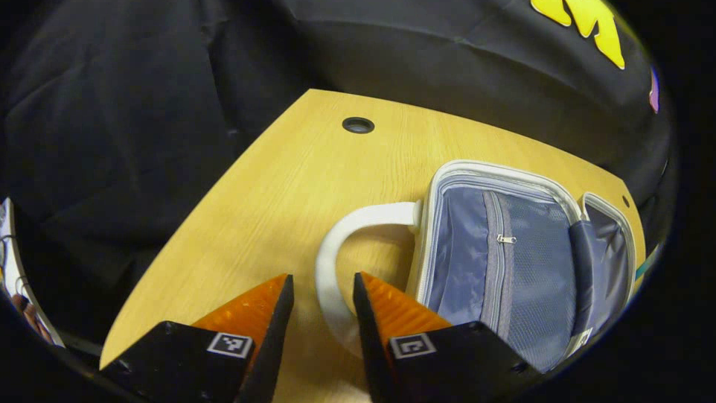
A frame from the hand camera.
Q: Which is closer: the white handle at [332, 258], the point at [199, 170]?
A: The white handle at [332, 258]
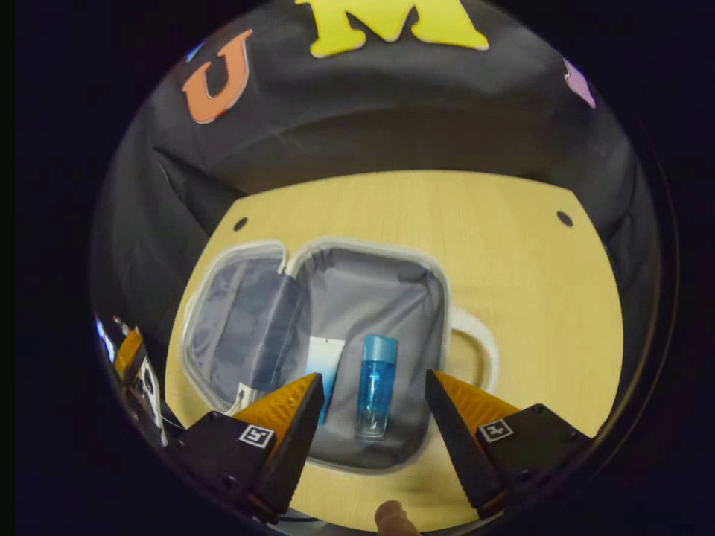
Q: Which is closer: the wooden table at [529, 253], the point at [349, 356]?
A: The point at [349, 356]
